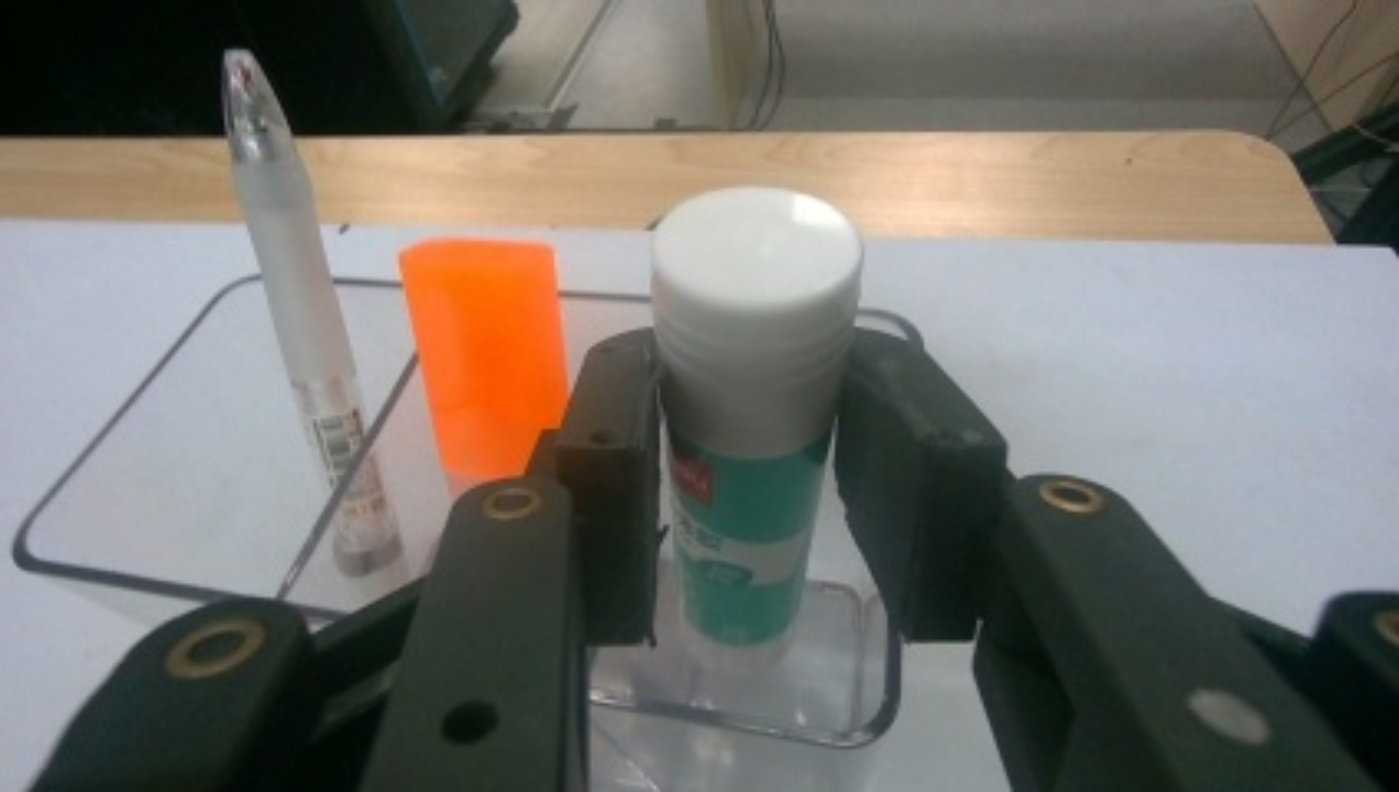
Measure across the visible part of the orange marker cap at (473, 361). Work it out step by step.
Physical span ≈ 2.3 cm
Opposite edges: (423, 371), (562, 344)
Span in pixels = √((562 − 423)² + (371 − 344)²) = 142 px
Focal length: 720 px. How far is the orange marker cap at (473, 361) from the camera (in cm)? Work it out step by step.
Depth = focal length × physical span ÷ span in pixels = 720 × 2.3 ÷ 142 = 11.7 cm
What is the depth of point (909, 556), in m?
0.08
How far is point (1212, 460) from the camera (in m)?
0.20
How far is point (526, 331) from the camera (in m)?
0.11
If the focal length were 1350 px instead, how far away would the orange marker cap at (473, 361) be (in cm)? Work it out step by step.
Depth = focal length × physical span ÷ span in pixels = 1350 × 2.3 ÷ 142 = 21.9 cm
